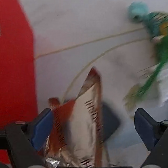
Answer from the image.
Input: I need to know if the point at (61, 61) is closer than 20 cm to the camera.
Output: no
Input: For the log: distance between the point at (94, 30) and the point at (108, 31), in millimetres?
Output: 22 mm
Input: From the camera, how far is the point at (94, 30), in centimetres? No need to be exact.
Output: 30 cm
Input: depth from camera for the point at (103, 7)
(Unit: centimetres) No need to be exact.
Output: 33 cm
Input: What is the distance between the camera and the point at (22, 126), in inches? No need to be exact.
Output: 4 in
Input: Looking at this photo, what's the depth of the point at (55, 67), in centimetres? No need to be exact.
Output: 27 cm
